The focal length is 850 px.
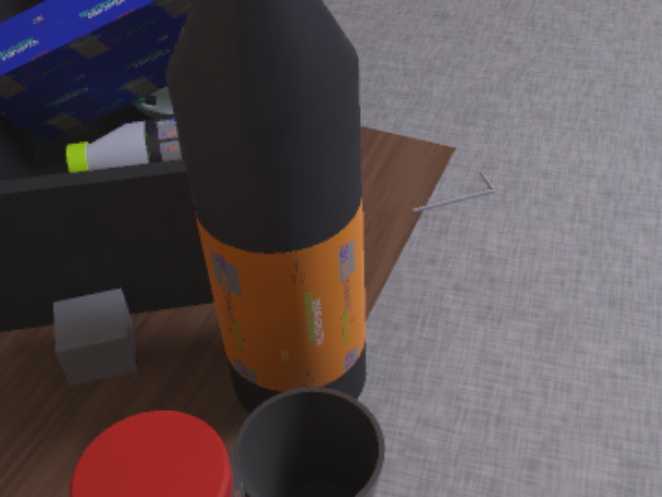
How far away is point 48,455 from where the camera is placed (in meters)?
0.520

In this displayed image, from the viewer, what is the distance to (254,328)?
1.510 ft

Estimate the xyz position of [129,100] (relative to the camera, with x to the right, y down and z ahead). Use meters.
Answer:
(-0.152, -0.112, 0.651)

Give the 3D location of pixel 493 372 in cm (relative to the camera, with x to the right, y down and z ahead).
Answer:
(10.6, 8.1, 54.8)

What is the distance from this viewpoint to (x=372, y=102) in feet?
2.511

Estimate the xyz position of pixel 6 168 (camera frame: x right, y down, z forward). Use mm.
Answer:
(-242, -59, 642)

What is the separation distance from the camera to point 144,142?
61.3 centimetres

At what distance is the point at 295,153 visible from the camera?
1.229 ft

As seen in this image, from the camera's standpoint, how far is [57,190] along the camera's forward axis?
0.514 m

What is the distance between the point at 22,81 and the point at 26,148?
0.411ft

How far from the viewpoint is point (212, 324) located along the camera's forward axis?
58.8cm

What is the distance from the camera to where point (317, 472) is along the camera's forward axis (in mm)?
489

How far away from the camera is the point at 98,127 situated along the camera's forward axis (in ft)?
2.459
